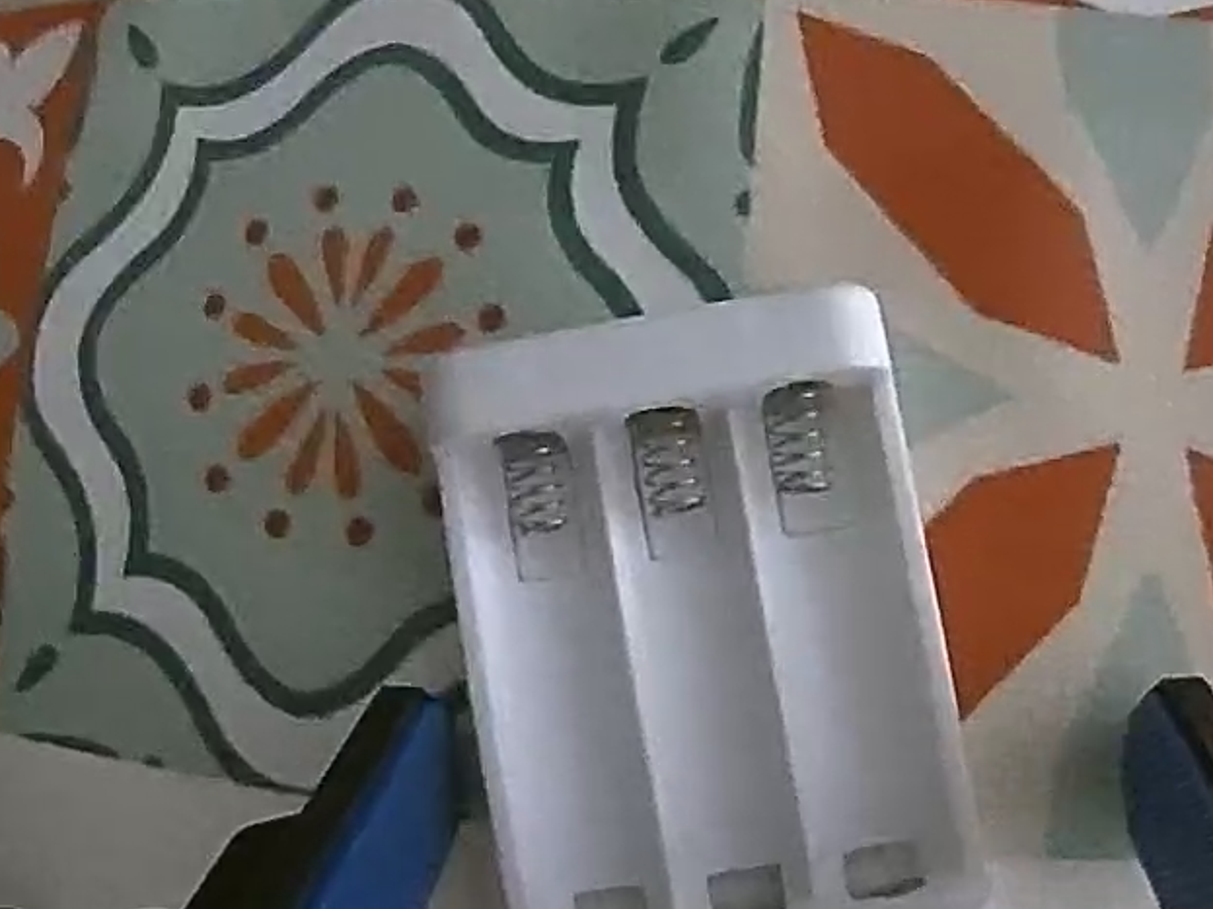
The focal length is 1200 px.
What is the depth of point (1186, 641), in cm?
12.4
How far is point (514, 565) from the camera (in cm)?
11.9
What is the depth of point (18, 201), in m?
0.14
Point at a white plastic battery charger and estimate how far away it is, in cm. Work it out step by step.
Location: (731, 804)
Opposite edges: (477, 737), (942, 653)
Span in the image = sqrt((942 - 477)**2 + (737 - 653)**2) = 473 px
Physical span ~ 4.7 cm
Distance = focal length * physical span / span in the image = 1200 * 4.7 / 473 = 11.9 cm
